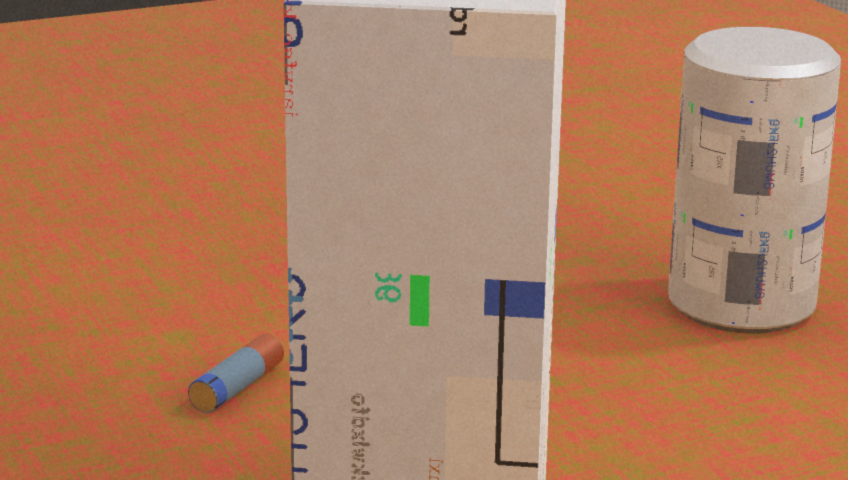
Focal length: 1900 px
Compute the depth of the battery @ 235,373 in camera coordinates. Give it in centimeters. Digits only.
76.0
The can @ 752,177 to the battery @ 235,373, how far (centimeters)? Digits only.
23.1
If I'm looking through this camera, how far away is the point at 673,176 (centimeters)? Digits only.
100.9
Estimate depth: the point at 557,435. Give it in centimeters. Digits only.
74.1
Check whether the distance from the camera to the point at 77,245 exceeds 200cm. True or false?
False
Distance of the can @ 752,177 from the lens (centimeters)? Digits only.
79.7
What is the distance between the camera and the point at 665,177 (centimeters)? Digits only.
100.7
